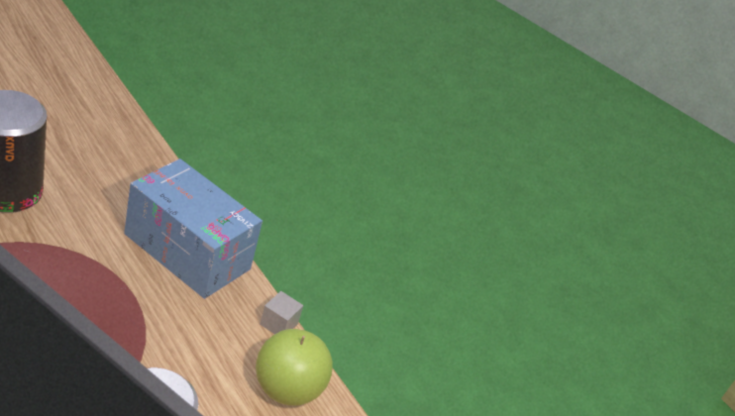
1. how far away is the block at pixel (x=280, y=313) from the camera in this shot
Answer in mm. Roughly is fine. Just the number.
985
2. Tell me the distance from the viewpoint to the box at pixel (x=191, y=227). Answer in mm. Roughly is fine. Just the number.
981
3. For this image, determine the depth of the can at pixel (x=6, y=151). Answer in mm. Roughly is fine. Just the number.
976
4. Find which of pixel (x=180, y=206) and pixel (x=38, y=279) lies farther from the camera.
pixel (x=180, y=206)
